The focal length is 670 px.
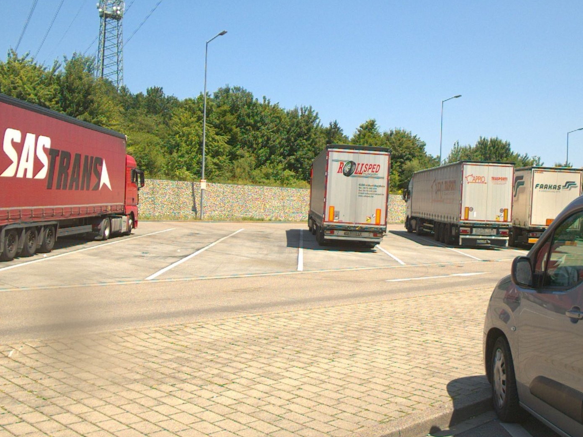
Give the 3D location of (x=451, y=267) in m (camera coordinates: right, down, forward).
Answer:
(5.05, 1.47, 21.11)

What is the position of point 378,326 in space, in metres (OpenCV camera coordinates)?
(1.12, 1.32, 8.59)

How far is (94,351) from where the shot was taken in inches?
266

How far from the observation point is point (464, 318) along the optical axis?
953 cm

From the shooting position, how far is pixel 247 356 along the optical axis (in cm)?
672

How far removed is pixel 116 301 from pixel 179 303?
3.77 feet

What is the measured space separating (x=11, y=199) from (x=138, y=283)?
4.95 meters

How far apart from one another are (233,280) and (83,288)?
342cm

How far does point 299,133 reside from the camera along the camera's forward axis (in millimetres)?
60367

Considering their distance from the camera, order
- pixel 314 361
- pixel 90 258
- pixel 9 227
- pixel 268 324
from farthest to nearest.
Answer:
pixel 90 258 → pixel 9 227 → pixel 268 324 → pixel 314 361

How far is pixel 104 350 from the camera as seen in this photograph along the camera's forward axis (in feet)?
22.4

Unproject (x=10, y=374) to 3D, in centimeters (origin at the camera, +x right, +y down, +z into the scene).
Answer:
(-237, 126, 577)

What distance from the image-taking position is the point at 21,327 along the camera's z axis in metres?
8.55

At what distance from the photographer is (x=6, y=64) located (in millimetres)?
44241

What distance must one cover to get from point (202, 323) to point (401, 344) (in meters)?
2.46

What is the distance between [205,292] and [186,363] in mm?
6836

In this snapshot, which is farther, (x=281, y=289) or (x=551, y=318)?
(x=281, y=289)

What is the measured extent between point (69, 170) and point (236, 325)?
15.0m

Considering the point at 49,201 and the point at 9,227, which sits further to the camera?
the point at 49,201

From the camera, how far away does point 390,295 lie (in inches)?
504

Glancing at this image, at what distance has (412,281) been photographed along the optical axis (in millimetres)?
15945

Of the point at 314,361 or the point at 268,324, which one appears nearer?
the point at 314,361

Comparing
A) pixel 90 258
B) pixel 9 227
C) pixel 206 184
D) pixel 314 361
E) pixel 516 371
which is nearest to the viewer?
pixel 516 371
